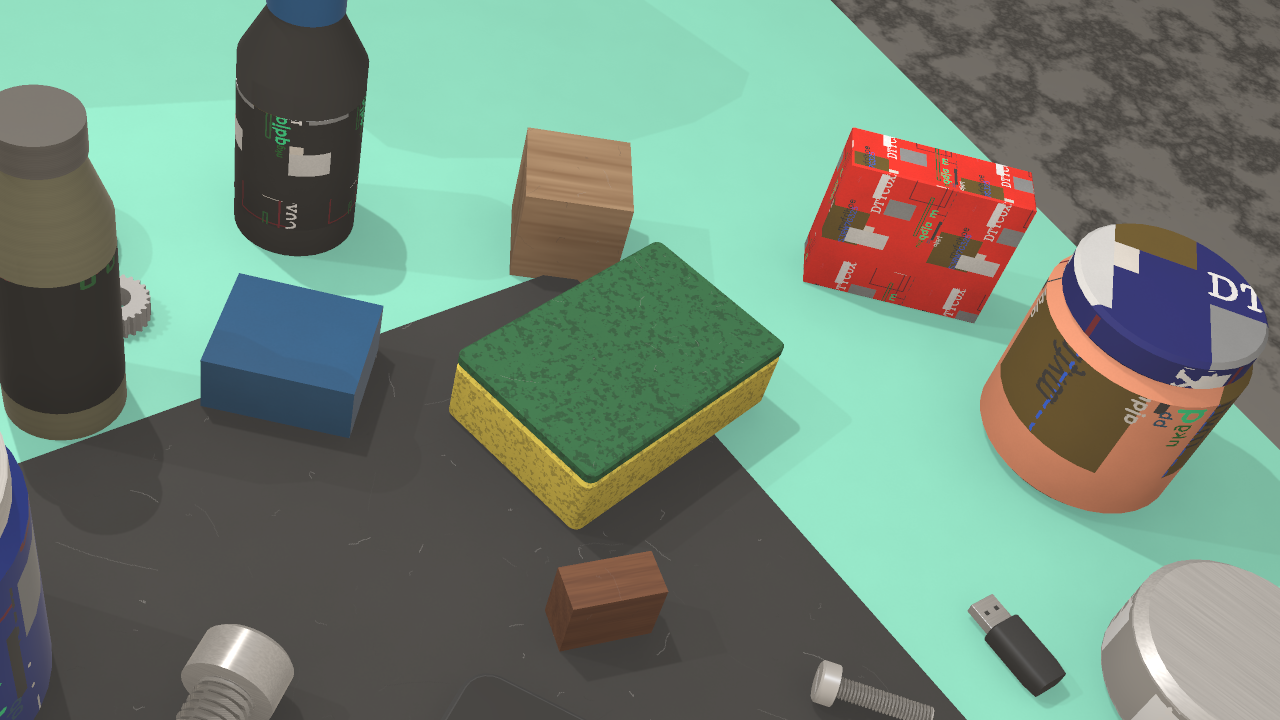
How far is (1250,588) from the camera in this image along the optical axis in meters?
0.54

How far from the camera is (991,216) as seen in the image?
619mm

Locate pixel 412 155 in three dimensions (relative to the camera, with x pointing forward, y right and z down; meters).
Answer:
(0.660, -0.106, -0.096)

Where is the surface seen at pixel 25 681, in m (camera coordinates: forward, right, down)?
(0.414, -0.180, 0.094)

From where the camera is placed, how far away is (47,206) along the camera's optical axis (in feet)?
1.44

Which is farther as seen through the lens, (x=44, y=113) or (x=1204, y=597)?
(x=1204, y=597)

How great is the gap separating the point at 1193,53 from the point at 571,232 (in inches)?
93.48

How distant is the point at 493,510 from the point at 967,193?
0.818 ft

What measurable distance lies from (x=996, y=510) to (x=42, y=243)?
38.0cm

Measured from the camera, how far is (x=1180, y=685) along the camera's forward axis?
503 millimetres

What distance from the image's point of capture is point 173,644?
46.5 centimetres

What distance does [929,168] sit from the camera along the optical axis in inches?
24.31

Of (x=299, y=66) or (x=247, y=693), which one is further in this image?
(x=299, y=66)

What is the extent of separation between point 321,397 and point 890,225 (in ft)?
0.86

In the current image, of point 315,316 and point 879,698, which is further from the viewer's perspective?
point 315,316

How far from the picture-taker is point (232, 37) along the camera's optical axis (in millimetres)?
689

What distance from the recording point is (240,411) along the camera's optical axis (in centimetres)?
53.2
